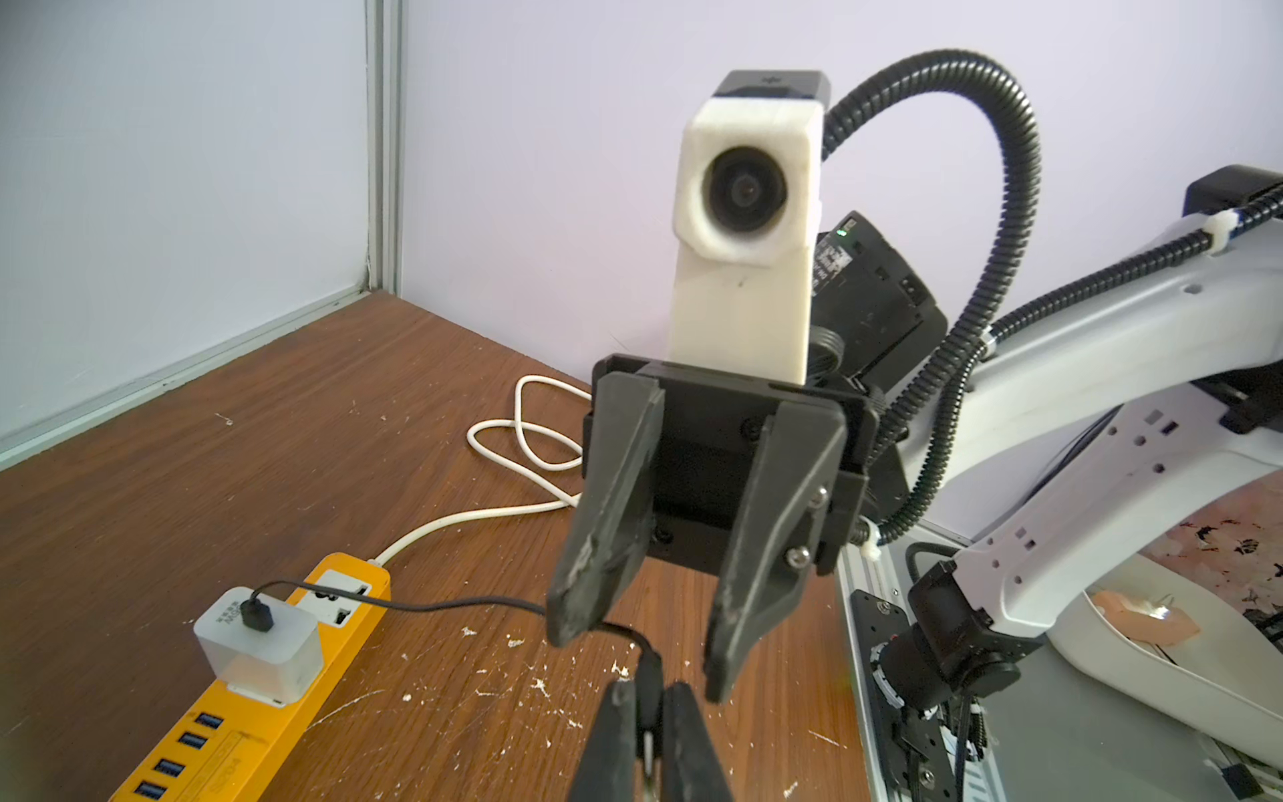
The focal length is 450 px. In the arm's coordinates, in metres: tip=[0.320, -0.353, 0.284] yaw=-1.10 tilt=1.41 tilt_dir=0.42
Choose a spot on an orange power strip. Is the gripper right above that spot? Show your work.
Orange power strip: pixel (228, 721)
Going straight down, the gripper lands at: (643, 691)
Offset right in the image ≈ -0.169 m
Offset up in the image ≈ 0.064 m, after correcting for the viewing angle (in raw pixels, the point is below the landing spot)
Image right, in the arm's axes = (cos(yaw), sin(yaw)) = (cos(-1.10), sin(-1.10)) = (0.454, -0.891)
Image up, in the arm's axes = (-sin(yaw), cos(yaw)) = (0.891, 0.454)
Move = offset right · image right + offset up · image up = -0.169 · (0.454, -0.891) + 0.064 · (0.891, 0.454) = (-0.020, 0.180) m
New position = tip + move = (0.320, -0.353) + (-0.020, 0.180) = (0.300, -0.173) m
Length of the move = √((-0.020)² + 0.180²) = 0.181 m
Lined up (within 0.02 m)? 0.181 ≥ 0.02, so no
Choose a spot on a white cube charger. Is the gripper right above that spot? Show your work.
White cube charger: pixel (258, 642)
Going straight down, the gripper lands at: (643, 691)
Offset right in the image ≈ -0.157 m
Offset up in the image ≈ 0.083 m
Image right, in the arm's axes = (cos(yaw), sin(yaw)) = (cos(-1.10), sin(-1.10)) = (0.454, -0.891)
Image up, in the arm's axes = (-sin(yaw), cos(yaw)) = (0.891, 0.454)
Move = offset right · image right + offset up · image up = -0.157 · (0.454, -0.891) + 0.083 · (0.891, 0.454) = (0.003, 0.178) m
New position = tip + move = (0.320, -0.353) + (0.003, 0.178) = (0.323, -0.175) m
Length of the move = √(0.003² + 0.178²) = 0.178 m
Lined up (within 0.02 m)? 0.178 ≥ 0.02, so no
